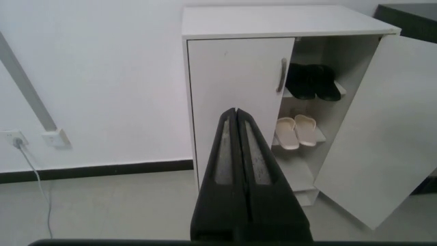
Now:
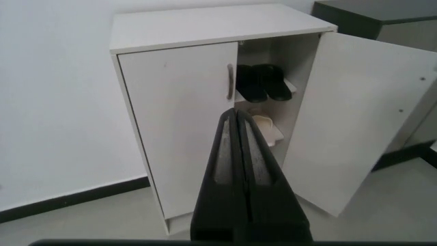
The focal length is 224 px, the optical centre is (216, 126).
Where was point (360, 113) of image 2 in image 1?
[416, 121]
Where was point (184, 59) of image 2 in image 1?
[243, 50]
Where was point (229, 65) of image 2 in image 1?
[283, 60]
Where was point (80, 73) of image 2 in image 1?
[147, 58]
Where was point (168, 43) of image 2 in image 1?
[231, 34]
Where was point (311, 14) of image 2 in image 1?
[373, 16]
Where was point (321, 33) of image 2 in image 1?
[382, 36]
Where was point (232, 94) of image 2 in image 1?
[281, 89]
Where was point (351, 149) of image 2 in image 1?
[399, 159]
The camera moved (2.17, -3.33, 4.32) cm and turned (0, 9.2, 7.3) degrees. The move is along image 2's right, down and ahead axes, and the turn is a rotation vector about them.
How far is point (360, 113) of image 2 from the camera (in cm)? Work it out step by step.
In image 1: (416, 121)
Lens distortion: small
With the camera's turn undone = (416, 121) rotated by (0, -9.2, -7.3) degrees = (357, 101)
Disparity in y = 101 - 113 = -12 px
Pixels from centre = 101 - 126 = -25 px
Depth = (focal length × move down - pixels from centre × move ahead) / disparity = (224 × (-3.33) - (-25) × 4.32) / (-12) = (-745.92 - (-108)) / (-12) = -637.92 / (-12) = 53.2 cm
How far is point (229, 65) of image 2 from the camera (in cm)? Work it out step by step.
In image 1: (283, 60)
Lens distortion: small
With the camera's turn undone = (283, 60) rotated by (0, -9.2, -7.3) degrees = (237, 57)
Disparity in x = 237 - 229 = 8 px, too small to triangulate
Estimated depth ≈ 46.2 cm
